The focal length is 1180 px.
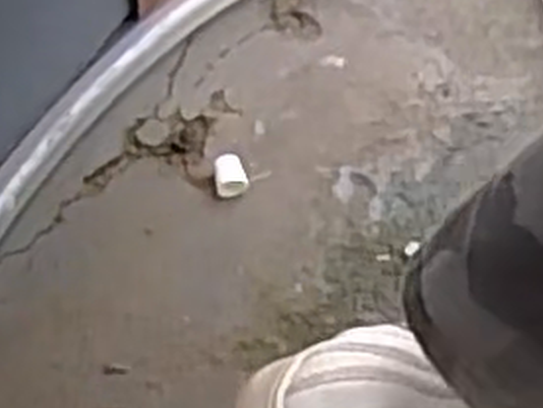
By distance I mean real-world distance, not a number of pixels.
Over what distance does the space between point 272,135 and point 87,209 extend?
4.43 inches

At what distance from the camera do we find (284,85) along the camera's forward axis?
682mm

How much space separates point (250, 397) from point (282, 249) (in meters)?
0.177

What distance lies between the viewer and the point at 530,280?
0.349 m

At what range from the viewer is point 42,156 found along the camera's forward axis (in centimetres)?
63.4

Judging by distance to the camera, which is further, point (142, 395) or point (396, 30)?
point (396, 30)

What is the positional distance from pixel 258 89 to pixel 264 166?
0.049 metres

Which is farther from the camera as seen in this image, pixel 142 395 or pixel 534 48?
pixel 534 48

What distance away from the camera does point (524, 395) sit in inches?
14.94

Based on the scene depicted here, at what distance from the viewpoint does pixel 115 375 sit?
1.959ft

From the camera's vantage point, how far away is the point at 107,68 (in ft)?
2.168

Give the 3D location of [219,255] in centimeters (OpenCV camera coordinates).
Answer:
(-2.8, 2.7, 63.3)

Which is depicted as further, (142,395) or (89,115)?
(89,115)

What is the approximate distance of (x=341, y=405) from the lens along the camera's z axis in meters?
0.440

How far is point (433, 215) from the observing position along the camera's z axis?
65.0cm

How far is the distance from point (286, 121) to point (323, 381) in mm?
250

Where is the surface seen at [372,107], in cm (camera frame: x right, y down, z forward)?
(5.7, -5.5, 67.9)

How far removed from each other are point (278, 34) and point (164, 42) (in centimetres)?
6.9

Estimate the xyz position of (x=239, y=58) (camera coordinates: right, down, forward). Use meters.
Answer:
(-0.019, -0.084, 0.687)

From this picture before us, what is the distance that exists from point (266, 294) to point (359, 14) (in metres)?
0.188

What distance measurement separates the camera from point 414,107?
0.680 m
